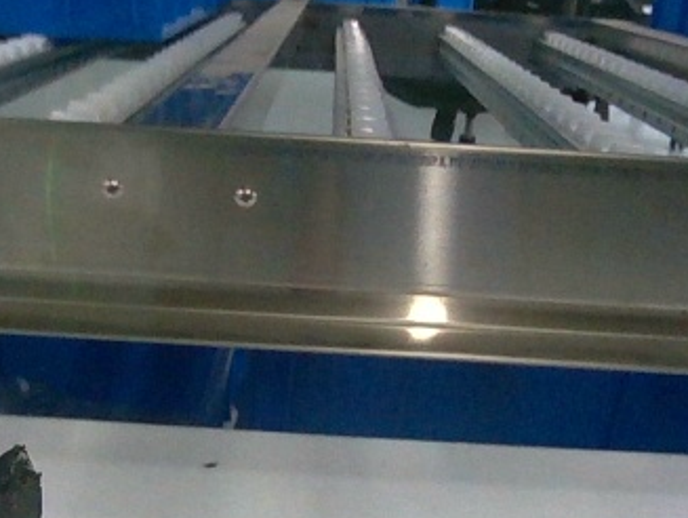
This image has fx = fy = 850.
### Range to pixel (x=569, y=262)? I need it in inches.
14.8 in.

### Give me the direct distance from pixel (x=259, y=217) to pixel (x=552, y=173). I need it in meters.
0.126 m or so.

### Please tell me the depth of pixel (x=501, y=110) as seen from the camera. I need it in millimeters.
Approximately 813 mm.

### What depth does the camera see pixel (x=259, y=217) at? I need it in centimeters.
Roughly 36.7 cm from the viewpoint.

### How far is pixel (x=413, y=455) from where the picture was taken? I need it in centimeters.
It's about 45.3 cm away.

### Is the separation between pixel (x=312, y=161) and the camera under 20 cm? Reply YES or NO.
NO

